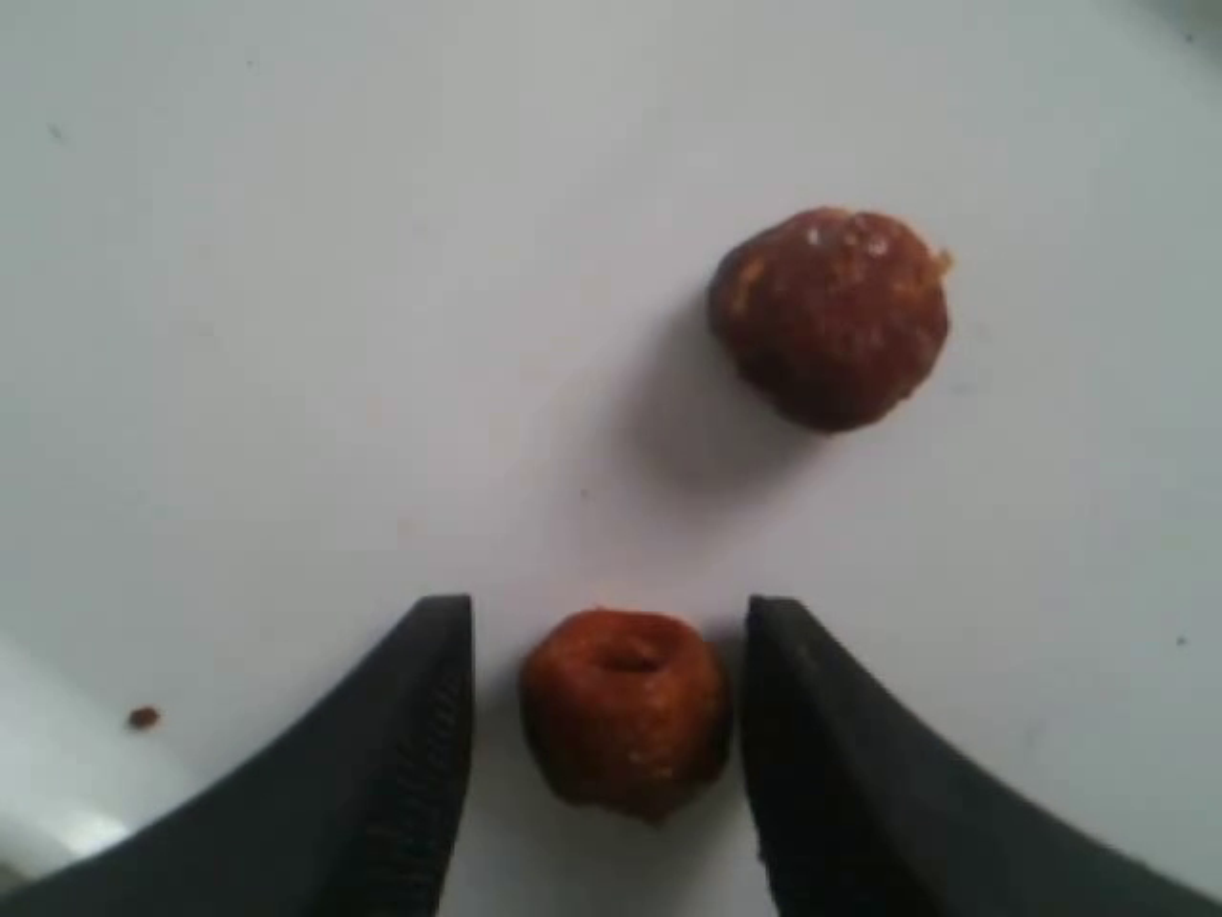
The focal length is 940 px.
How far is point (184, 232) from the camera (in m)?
0.12
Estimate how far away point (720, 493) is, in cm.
12.9
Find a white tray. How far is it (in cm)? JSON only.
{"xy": [289, 287], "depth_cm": 12.6}
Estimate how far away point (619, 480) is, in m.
0.13
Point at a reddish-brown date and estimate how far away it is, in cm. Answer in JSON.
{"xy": [629, 713], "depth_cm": 10.8}
